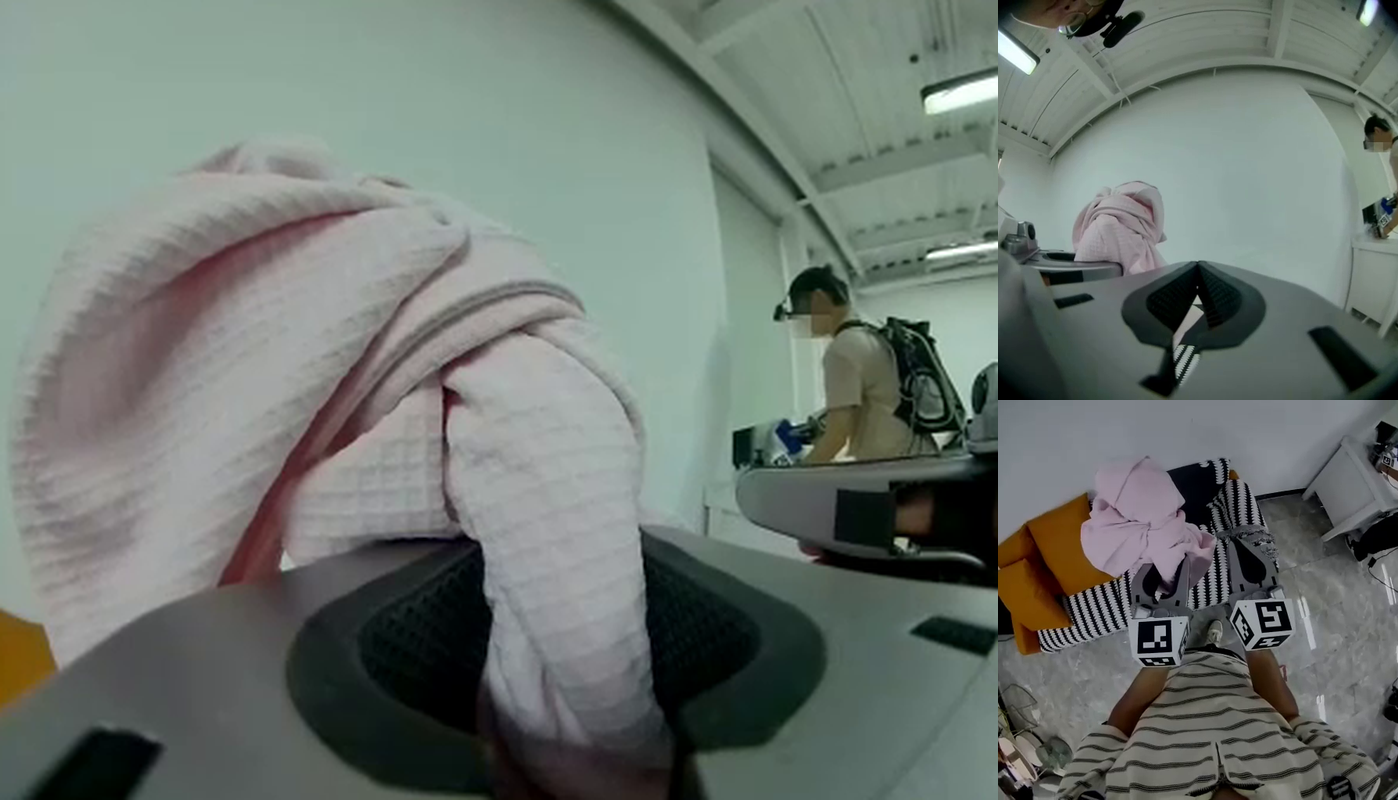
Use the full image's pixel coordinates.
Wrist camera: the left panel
Check whether the spot at pixel (717, 189) lies at a greater depth than the cloth located at (309, 388). True or false? Answer: true
Tell me how far it is between the cloth located at (309, 388) and the spot at pixel (717, 189). (Unit: feet) Answer: approximately 7.4ft
what is distance of the spot at pixel (812, 226) to the camera
(Unit: feet) Answer: approximately 7.1ft
Depth of the spot at pixel (755, 81) from the viewer? (Unit: feet) Answer: approximately 3.6ft
What depth does the camera see the spot at pixel (758, 283) at? (Unit: feet) Answer: approximately 5.9ft
0.4ft — is the spot at pixel (528, 633) closer than that to the camera? True or false? Answer: true
